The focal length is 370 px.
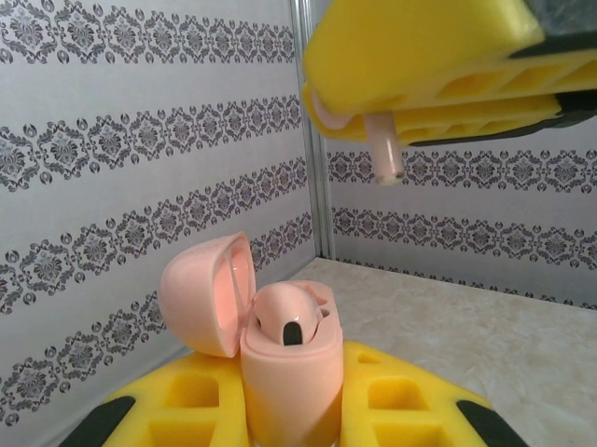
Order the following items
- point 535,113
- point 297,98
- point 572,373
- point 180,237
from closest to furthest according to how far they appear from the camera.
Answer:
point 535,113 → point 572,373 → point 180,237 → point 297,98

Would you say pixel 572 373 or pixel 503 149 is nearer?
pixel 572 373

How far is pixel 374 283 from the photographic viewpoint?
730 millimetres

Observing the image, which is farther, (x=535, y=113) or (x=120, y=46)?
(x=120, y=46)

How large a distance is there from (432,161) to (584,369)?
409 mm

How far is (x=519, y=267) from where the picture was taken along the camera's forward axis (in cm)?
67.7

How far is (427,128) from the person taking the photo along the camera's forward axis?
0.304 ft

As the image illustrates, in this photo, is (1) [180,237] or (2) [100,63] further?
(1) [180,237]

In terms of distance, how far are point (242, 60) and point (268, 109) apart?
4.15 inches

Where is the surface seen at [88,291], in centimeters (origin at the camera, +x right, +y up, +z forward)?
(-27.5, -8.8, 49.1)

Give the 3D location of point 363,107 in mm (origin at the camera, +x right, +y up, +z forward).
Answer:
(14, 24, 74)

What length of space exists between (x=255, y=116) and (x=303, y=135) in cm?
16.0

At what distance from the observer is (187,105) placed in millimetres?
584

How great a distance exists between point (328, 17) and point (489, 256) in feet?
2.434

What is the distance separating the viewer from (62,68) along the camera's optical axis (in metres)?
0.440

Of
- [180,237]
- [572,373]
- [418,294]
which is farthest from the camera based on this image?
[418,294]

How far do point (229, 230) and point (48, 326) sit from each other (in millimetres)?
320

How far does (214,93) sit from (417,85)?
0.615 meters

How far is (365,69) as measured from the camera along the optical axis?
69 mm

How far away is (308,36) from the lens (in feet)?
2.518

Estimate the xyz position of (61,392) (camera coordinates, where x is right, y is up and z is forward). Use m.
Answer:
(-0.303, -0.218, 0.475)

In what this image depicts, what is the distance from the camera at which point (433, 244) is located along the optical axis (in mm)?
766

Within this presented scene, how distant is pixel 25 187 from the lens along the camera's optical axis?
423 mm
